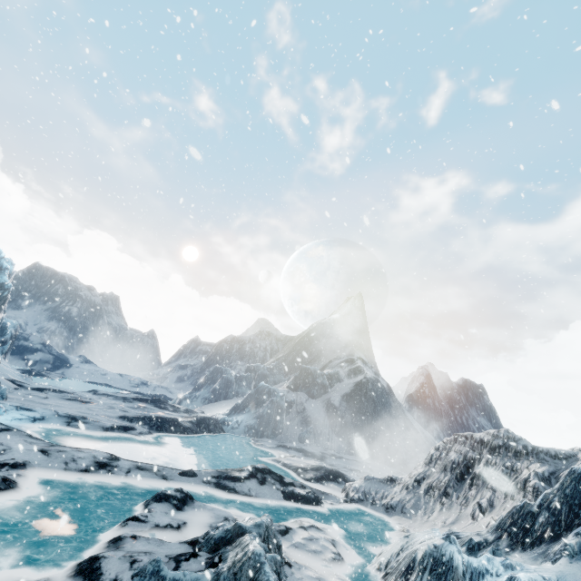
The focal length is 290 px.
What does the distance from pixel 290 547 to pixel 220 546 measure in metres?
3.24

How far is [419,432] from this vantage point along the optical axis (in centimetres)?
4316

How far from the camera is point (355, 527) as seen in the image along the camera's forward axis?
493 inches

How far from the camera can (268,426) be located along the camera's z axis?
3344 cm

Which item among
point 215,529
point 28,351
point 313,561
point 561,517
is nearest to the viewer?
point 215,529

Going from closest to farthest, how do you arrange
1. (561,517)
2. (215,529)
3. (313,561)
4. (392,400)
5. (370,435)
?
(215,529) → (313,561) → (561,517) → (370,435) → (392,400)

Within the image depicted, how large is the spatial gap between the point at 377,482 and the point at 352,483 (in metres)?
1.45

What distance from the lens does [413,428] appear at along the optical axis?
4034cm

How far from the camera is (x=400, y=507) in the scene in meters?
14.7

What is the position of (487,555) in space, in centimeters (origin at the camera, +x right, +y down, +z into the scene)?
(547, 734, 805)

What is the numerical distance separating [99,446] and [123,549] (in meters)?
11.4

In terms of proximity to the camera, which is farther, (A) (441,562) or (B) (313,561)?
(B) (313,561)

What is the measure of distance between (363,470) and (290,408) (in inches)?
542

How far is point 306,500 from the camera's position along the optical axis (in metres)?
13.2

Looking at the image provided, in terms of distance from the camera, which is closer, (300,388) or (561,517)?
(561,517)

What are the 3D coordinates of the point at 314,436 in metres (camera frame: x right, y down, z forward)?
(2.81, 17.04, 33.97)

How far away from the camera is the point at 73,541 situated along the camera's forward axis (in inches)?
277

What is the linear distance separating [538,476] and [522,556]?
5.68 metres

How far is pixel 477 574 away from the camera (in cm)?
757

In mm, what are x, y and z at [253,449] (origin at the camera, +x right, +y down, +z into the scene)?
(-3166, 13720, 25016)

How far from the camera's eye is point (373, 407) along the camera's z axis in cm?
3881

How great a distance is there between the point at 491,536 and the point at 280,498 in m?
7.89

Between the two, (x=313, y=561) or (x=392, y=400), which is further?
(x=392, y=400)
